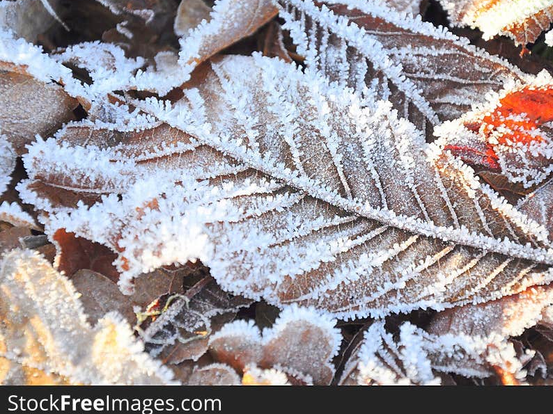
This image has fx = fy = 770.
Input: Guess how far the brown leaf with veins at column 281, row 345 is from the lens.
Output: 5.1 in
